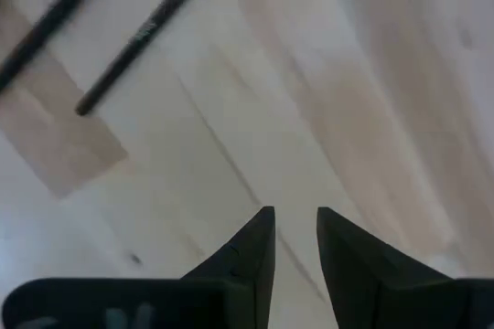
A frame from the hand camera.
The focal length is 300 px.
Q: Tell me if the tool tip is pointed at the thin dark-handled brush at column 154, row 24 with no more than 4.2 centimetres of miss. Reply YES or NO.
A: NO.
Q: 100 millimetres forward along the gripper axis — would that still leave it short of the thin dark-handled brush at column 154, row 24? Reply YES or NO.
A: NO.
